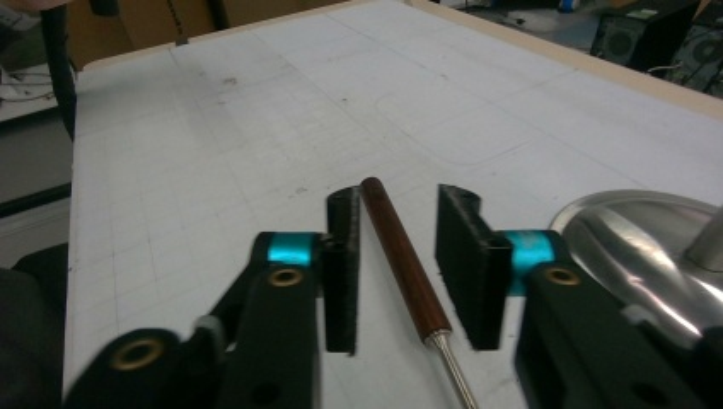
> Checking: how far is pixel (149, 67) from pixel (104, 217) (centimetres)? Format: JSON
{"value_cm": 31.3}
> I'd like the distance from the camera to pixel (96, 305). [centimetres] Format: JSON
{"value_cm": 22.4}
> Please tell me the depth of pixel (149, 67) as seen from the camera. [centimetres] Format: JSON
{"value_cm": 50.5}
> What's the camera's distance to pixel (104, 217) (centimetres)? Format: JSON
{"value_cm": 28.2}
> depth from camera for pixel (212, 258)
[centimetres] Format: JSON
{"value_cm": 24.4}
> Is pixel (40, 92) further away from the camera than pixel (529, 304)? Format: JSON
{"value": true}
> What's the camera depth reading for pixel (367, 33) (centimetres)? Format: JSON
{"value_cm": 54.3}
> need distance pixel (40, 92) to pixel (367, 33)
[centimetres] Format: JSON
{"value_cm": 236.7}
